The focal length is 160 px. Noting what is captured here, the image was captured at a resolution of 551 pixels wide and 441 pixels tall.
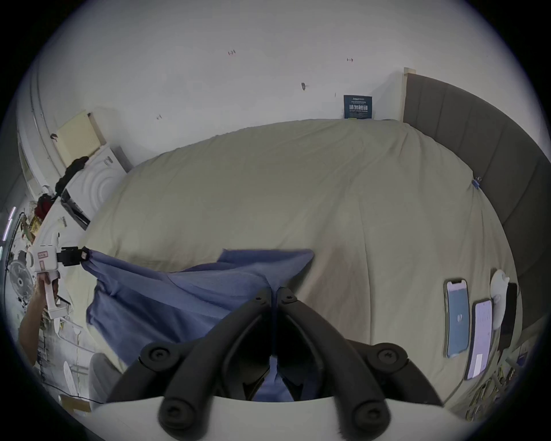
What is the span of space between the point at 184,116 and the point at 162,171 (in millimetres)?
469

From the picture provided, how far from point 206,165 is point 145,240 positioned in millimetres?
367

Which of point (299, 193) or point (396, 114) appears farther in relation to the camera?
point (396, 114)

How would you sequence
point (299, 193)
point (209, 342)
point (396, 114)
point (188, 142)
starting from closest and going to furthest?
point (209, 342), point (299, 193), point (396, 114), point (188, 142)

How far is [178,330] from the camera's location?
22.3 centimetres

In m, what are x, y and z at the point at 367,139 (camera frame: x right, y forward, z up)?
(0.342, 0.499, 0.305)

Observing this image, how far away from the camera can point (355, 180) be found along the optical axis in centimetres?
36.9

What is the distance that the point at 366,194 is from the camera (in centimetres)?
33.3

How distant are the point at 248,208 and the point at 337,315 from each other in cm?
29.2

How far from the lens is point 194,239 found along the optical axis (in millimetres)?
354

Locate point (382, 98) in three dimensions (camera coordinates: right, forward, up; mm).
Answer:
(635, 642, 724)

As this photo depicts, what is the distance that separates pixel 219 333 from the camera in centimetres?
5.8

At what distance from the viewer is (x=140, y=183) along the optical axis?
686 millimetres

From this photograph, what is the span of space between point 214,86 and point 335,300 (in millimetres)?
1121

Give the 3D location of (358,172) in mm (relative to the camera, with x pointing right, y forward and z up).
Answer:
(219, 386, 128)

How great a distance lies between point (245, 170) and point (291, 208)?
23.4 cm

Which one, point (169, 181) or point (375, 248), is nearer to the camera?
point (375, 248)

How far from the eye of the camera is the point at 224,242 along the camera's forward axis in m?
0.332

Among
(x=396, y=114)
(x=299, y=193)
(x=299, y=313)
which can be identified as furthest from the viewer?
(x=396, y=114)

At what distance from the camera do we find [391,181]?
0.342 meters

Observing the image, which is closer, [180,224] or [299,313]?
[299,313]

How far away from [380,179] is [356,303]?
1.009 ft

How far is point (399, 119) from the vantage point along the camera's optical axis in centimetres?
70.5
